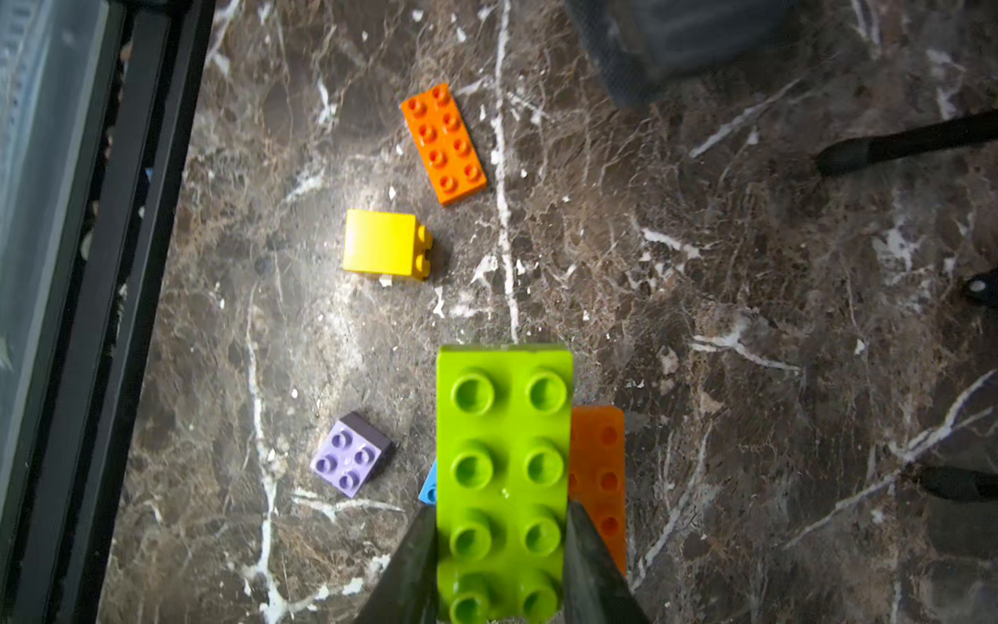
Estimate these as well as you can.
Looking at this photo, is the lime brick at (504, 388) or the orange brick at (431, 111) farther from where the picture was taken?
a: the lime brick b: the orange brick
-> b
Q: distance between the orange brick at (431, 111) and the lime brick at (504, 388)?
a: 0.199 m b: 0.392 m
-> a
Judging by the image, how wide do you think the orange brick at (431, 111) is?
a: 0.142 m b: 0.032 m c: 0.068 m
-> b
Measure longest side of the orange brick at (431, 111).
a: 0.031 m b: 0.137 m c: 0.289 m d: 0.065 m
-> d
